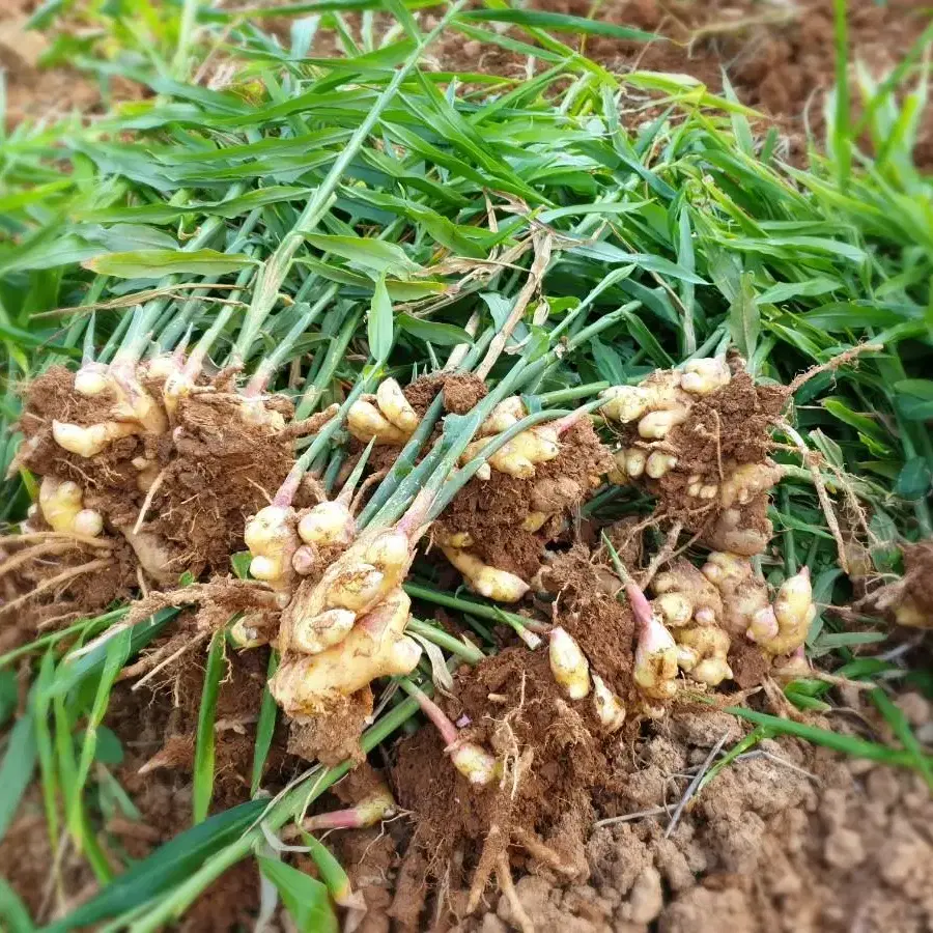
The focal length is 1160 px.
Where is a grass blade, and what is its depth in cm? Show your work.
Position in the image: (207, 729)
Endpoints: (195, 824), (218, 631)
Apparent span = √((218 − 195)² + (824 − 631)²) = 194 px
Real span ≈ 11.9 cm
Depth = focal length × real span / apparent span = 1160 × 11.9 / 194 = 71.2 cm
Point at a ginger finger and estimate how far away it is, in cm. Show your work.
Position in the image: (349, 661)
Endpoints: (279, 704), (407, 620)
Apparent span = √((407 − 279)² + (704 − 620)²) = 153 px
Real span ≈ 9.1 cm
Depth = focal length × real span / apparent span = 1160 × 9.1 / 153 = 69.0 cm
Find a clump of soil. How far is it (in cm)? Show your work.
Position in the image: (524, 743)
Endpoints: (455, 883), (604, 594)
Apparent span = √((604 − 455)² + (883 − 594)²) = 325 px
Real span ≈ 20.4 cm
Depth = focal length × real span / apparent span = 1160 × 20.4 / 325 = 72.8 cm
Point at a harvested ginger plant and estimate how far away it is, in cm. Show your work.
Position in the image: (701, 448)
Endpoints: (653, 373), (763, 549)
Apparent span = √((763 − 653)² + (549 − 373)²) = 208 px
Real span ≈ 14.0 cm
Depth = focal length × real span / apparent span = 1160 × 14.0 / 208 = 78.1 cm
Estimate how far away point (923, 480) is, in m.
0.817
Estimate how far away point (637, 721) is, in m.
0.757
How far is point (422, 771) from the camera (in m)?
0.739
